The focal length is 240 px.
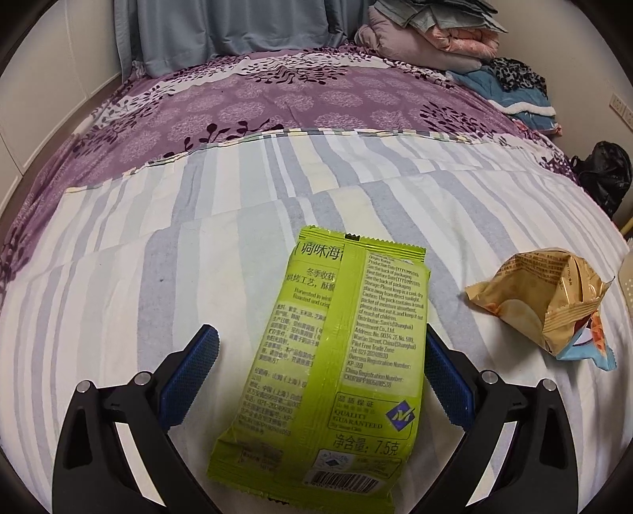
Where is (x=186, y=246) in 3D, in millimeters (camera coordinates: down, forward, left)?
(-9, 166, 96)

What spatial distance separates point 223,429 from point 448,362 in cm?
10.8

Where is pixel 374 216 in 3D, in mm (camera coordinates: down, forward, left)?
(-33, 183, -47)

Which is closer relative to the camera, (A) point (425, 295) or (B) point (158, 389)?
(B) point (158, 389)

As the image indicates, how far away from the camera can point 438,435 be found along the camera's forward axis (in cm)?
8.9

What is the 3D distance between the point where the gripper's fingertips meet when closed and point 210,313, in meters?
0.061

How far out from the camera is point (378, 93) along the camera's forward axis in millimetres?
504

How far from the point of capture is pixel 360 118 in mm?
410

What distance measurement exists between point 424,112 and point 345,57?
54.3 cm

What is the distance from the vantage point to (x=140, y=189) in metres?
0.267

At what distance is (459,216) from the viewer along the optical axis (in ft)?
0.600

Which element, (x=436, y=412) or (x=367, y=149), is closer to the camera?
(x=436, y=412)

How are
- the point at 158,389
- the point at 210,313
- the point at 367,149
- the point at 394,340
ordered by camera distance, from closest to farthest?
the point at 158,389 → the point at 394,340 → the point at 210,313 → the point at 367,149

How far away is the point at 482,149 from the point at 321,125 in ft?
1.166

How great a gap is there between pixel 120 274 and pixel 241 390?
137mm

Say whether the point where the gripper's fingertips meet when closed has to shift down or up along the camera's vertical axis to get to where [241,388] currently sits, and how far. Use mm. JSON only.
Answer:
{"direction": "down", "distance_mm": 32}

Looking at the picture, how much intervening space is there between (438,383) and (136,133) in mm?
634

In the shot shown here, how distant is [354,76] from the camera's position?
57.7 cm

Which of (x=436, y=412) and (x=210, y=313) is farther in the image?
(x=210, y=313)

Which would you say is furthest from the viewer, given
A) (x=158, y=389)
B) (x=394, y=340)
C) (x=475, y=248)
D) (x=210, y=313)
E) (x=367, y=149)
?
(x=367, y=149)

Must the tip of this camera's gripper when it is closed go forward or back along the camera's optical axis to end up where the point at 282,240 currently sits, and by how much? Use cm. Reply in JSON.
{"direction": "forward", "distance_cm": 3.8}

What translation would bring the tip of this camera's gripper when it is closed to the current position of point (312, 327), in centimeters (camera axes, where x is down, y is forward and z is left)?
(-0.9, -4.0, 0.0)

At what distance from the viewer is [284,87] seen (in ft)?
1.600

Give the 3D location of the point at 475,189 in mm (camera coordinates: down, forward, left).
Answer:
(-74, 211, -173)

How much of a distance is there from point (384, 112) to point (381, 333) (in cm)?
50.3

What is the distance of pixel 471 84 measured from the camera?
27.30 inches

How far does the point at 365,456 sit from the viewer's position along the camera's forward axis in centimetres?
6.1
